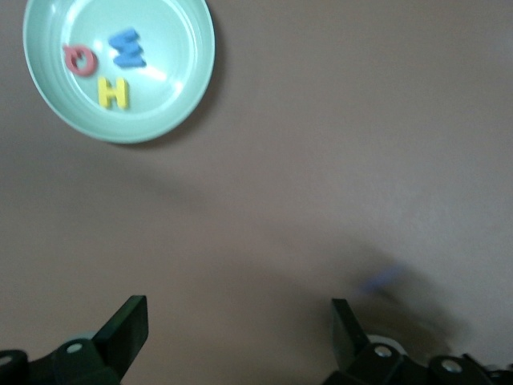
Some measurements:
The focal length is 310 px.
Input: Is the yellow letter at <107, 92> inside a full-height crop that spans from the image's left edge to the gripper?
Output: yes
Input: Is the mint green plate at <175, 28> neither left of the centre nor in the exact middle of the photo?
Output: no
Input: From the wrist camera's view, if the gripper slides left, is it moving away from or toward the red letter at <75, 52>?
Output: toward
